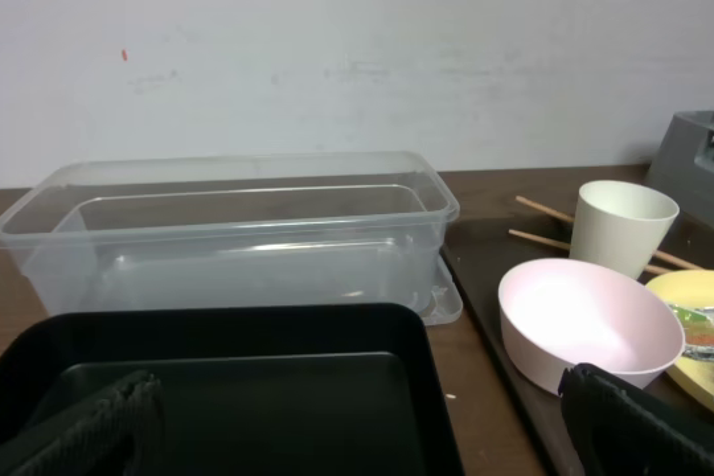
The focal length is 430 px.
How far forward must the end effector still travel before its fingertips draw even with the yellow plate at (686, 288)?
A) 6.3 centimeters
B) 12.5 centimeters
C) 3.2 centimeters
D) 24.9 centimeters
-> D
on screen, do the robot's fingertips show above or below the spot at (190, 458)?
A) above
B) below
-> A
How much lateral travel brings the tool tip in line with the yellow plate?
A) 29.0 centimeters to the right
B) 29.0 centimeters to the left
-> A
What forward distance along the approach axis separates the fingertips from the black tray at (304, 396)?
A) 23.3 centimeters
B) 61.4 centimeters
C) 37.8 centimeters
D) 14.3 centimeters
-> D
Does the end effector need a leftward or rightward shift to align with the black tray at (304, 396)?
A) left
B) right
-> A
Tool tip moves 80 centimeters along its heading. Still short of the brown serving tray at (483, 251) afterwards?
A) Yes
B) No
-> B
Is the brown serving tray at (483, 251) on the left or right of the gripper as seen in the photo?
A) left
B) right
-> B
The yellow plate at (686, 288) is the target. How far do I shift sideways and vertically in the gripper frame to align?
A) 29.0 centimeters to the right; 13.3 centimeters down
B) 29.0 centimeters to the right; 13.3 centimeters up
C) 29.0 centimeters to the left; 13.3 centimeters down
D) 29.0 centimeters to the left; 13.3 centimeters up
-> A
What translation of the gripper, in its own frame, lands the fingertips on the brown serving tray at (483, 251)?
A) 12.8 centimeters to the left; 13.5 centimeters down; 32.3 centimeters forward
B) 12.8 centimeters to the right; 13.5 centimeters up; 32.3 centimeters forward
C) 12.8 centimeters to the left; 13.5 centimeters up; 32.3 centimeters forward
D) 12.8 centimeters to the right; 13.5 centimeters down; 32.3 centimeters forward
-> D
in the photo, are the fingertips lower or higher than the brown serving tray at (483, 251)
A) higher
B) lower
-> B
